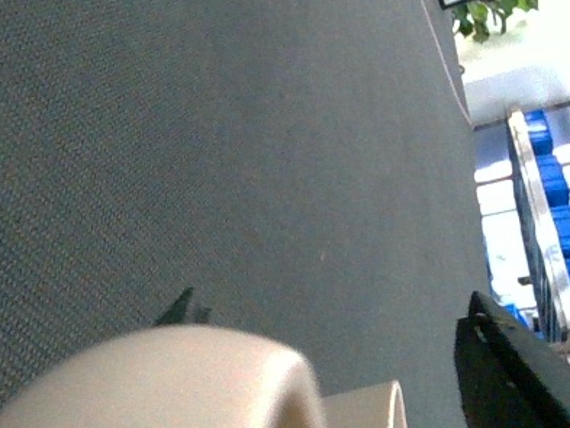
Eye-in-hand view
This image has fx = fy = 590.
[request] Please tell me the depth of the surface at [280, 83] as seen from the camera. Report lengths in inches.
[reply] 13.4 inches
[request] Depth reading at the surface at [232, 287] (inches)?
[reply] 9.2 inches
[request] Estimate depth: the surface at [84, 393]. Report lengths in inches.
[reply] 3.3 inches
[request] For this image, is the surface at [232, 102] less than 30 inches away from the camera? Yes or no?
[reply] yes
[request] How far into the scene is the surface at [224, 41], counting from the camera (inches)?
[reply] 11.0 inches
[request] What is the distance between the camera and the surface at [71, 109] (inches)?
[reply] 6.6 inches
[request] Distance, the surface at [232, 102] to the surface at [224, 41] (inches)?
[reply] 1.3 inches
